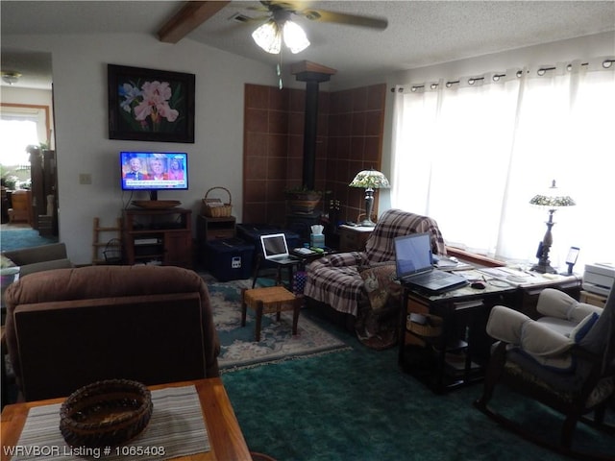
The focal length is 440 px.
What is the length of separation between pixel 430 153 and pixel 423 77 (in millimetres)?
783

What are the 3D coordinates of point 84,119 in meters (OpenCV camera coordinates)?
(-2.35, -1.17, 4.68)

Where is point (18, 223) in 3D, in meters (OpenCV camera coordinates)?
(-4.86, -0.12, 7.48)

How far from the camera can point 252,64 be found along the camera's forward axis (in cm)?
541

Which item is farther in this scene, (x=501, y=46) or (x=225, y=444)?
(x=501, y=46)

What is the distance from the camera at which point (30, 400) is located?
1.69 metres

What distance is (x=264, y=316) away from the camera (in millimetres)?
3771

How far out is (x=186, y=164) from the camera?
4984 millimetres

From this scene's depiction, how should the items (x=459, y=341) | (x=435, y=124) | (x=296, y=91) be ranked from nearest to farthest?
(x=459, y=341), (x=435, y=124), (x=296, y=91)

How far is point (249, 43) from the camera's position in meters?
4.82

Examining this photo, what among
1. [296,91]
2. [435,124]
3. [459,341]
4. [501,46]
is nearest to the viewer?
[459,341]

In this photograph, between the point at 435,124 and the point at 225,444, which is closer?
the point at 225,444

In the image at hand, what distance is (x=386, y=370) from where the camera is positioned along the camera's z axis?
9.59 ft

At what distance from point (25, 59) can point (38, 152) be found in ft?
6.48

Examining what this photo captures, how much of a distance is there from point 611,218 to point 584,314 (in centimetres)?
91

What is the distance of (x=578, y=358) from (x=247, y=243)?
3569 millimetres

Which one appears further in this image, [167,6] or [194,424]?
[167,6]

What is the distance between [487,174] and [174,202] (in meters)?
3.18

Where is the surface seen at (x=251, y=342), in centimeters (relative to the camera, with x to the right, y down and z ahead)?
(-41, 82, 326)

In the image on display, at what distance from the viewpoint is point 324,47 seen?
434 centimetres

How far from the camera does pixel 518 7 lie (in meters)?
2.79

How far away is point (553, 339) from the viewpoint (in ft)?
6.91

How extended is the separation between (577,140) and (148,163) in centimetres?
398
